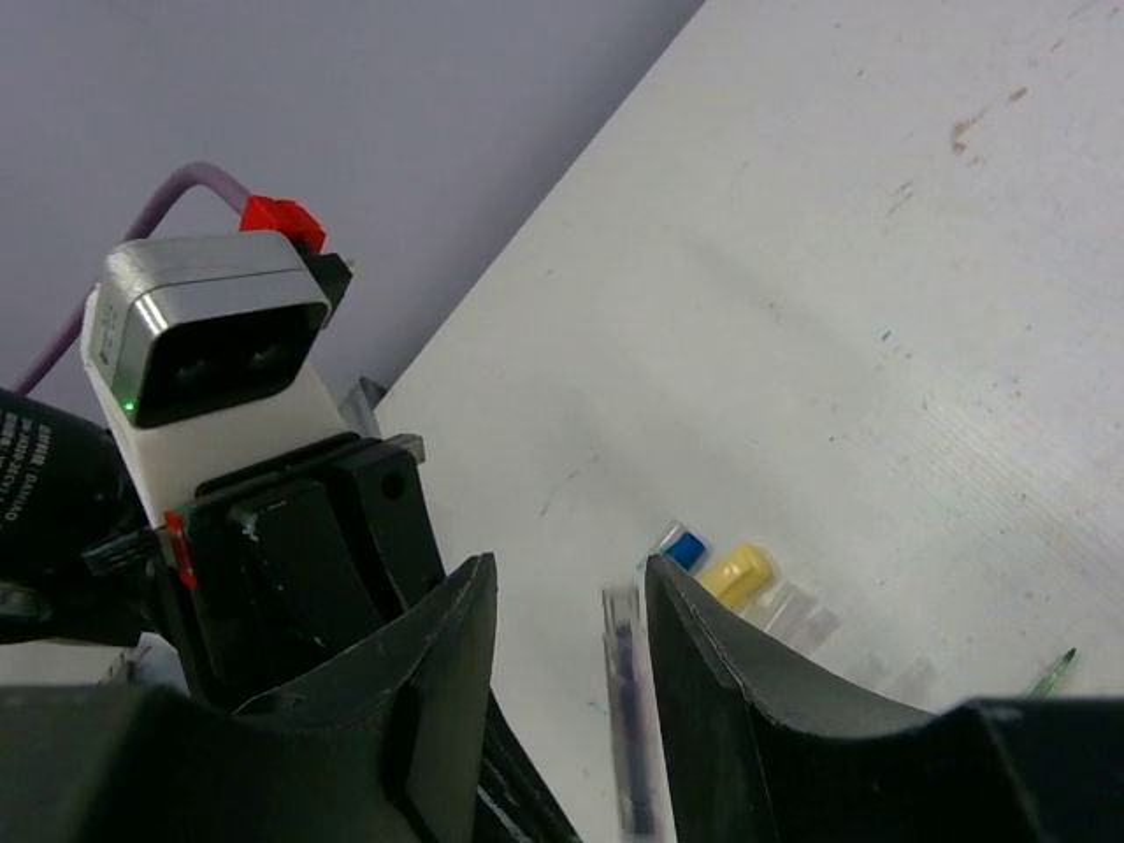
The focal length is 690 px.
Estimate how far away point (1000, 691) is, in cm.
28.7
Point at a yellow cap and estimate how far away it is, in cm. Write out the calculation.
Position in the image: (743, 569)
Edge pixels: (724, 558), (753, 592)
Apparent span = √((753 - 724)² + (592 - 558)²) = 45 px
True span ≈ 2.3 cm
Depth = focal length × true span / apparent span = 690 × 2.3 / 45 = 35.3 cm
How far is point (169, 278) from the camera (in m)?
0.139
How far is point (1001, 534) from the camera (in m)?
0.306
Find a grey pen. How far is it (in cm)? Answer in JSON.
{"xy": [634, 759], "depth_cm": 38.3}
